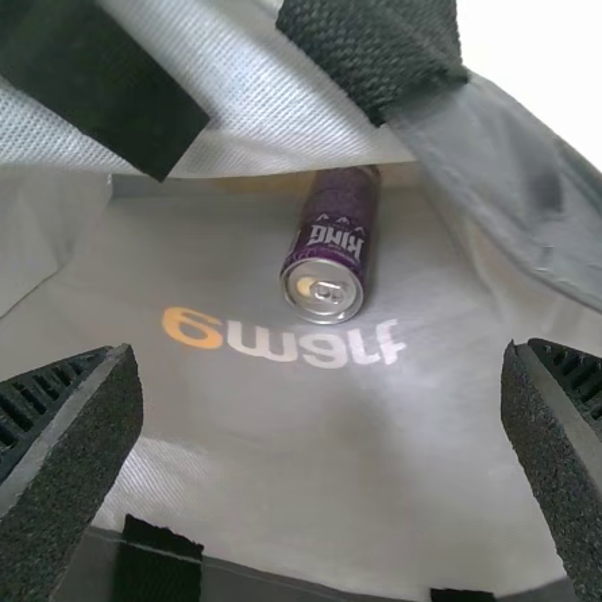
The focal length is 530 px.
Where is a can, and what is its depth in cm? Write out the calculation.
Location: (324, 273)
Edge pixels: (295, 237), (369, 248)
Size in the image = √((369 - 295)² + (248 - 237)²) = 75 px
True size ≈ 5.2 cm
Depth = focal length · true size / size in the image = 530 · 5.2 / 75 = 36.7 cm
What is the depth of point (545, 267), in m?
0.113
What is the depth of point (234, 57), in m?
0.126
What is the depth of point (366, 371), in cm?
31.6
